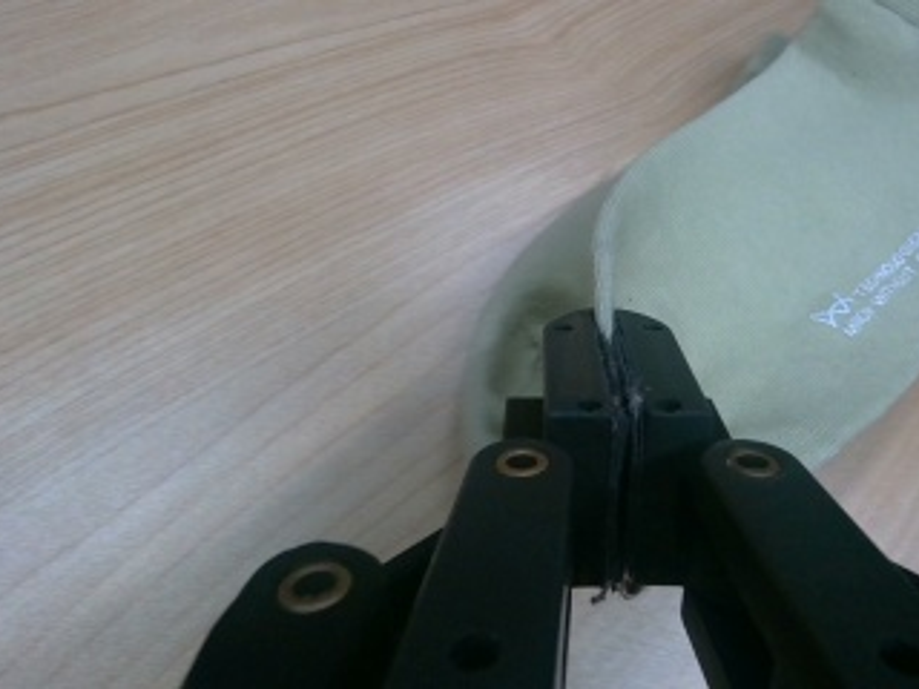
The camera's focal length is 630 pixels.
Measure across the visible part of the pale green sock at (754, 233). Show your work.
Physical size ≈ 8.0 cm
Endpoints: (673, 133), (892, 403)
Apparent size = √((892 - 673)² + (403 - 133)²) = 348 px
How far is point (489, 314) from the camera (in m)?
0.146
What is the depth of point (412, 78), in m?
0.178
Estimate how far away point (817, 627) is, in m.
0.050
